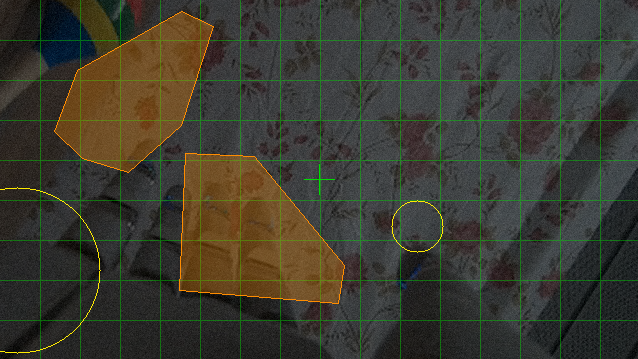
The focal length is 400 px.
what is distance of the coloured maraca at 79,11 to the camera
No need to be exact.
0.23m, roughly.
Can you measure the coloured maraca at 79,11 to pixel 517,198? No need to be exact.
approx 0.72m
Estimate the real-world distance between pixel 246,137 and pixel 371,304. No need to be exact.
It comes to 0.34m.
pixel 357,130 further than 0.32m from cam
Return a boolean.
True
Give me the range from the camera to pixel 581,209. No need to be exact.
Maybe 0.81m.
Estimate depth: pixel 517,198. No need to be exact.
That's 0.77m.
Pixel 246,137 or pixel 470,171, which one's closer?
It looks like pixel 246,137 is nearer.
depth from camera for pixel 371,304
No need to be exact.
Somewhere near 0.70m.
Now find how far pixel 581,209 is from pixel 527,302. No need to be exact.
Roughly 0.17m in a straight line.
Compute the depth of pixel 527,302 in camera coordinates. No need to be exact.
Looks like 0.80m.
